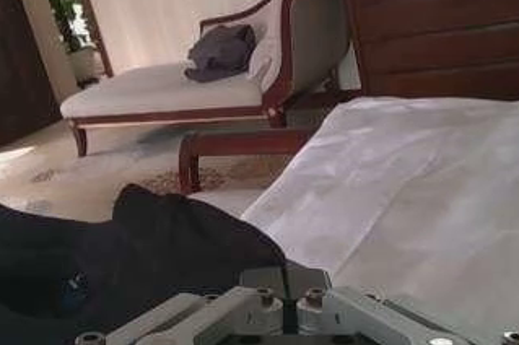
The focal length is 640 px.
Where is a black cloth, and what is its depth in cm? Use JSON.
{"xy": [222, 51], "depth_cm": 350.6}
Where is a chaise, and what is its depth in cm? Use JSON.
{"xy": [298, 21], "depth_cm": 302.3}
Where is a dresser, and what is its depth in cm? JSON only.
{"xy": [490, 7], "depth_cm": 275.6}
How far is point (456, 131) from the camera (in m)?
1.318
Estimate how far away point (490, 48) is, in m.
2.821
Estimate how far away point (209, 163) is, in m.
3.376
